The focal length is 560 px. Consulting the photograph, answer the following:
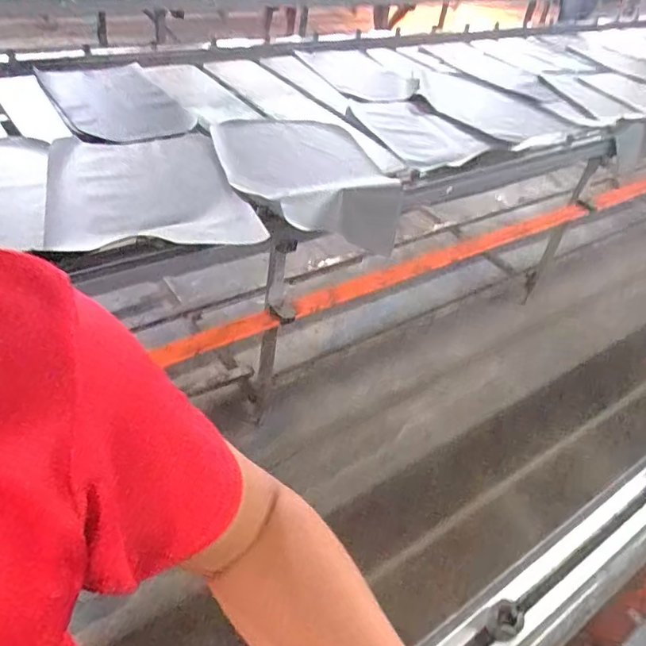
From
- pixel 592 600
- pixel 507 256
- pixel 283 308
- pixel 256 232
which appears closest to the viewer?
pixel 592 600

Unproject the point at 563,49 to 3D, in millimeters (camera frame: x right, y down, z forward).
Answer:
(998, -1132, 2312)

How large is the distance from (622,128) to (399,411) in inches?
47.74

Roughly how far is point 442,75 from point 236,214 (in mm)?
1244

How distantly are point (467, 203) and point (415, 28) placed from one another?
0.847 m

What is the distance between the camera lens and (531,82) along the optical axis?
2.075 meters

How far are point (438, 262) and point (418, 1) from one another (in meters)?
1.626

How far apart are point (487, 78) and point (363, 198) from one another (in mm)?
1200

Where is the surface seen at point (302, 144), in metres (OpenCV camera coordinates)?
(-0.053, -0.471, 1.468)

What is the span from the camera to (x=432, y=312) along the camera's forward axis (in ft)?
6.983

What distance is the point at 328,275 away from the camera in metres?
2.064

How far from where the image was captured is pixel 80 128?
1.427 meters

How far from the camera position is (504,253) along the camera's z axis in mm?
2554

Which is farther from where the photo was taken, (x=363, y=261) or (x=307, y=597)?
(x=363, y=261)

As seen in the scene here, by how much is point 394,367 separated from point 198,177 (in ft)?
3.366

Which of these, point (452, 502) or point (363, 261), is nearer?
point (452, 502)

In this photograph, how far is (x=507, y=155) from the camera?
1.530m

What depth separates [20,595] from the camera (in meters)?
0.209

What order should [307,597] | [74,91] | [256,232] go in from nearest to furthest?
[307,597] → [256,232] → [74,91]

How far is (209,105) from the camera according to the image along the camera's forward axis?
59.20 inches

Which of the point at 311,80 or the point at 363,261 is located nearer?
the point at 311,80

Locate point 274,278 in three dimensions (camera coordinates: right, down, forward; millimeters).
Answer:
(-110, -101, 1254)

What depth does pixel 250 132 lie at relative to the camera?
145.6 centimetres
